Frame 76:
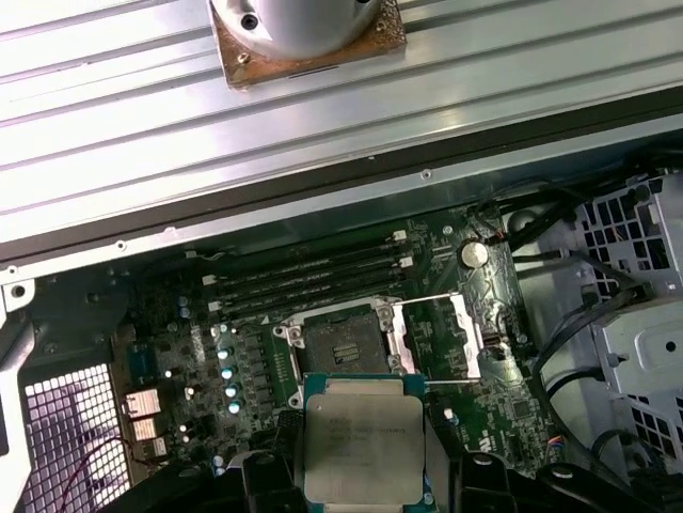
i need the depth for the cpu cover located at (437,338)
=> ~326 millimetres
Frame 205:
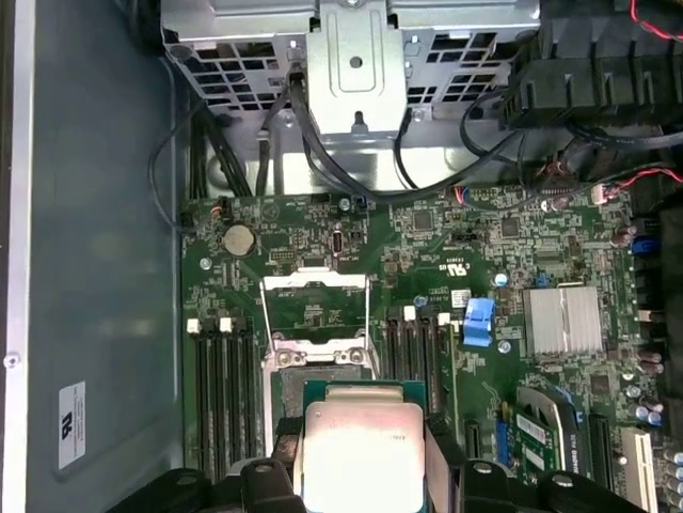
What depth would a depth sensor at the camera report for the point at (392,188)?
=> ~300 millimetres
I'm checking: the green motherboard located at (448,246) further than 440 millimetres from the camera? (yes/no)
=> no
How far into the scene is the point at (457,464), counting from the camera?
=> ~114 millimetres
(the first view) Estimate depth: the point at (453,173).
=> ~184 millimetres
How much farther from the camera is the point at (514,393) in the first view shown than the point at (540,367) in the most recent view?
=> 48 millimetres
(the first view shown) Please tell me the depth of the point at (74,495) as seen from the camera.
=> ~234 millimetres
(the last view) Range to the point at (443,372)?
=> ~273 millimetres
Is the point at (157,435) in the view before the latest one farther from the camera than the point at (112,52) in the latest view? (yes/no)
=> yes
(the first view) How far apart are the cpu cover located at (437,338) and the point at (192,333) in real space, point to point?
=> ~190 millimetres
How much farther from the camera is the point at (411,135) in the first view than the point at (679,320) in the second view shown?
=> 100 millimetres
